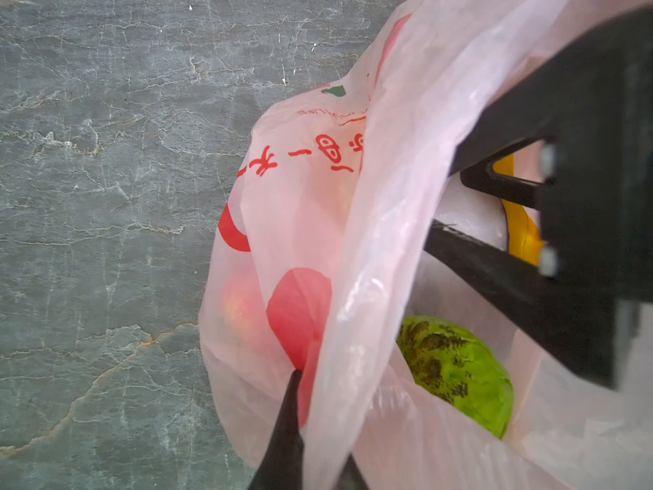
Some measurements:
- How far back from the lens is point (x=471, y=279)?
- 8.8 cm
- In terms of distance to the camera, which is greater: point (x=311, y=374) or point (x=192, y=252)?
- Point (x=192, y=252)
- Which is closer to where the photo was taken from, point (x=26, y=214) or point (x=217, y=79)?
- Point (x=26, y=214)
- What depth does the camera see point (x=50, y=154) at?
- 17.4 cm
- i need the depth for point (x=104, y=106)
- 18.8 cm
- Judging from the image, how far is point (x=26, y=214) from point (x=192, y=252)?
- 10.8 cm
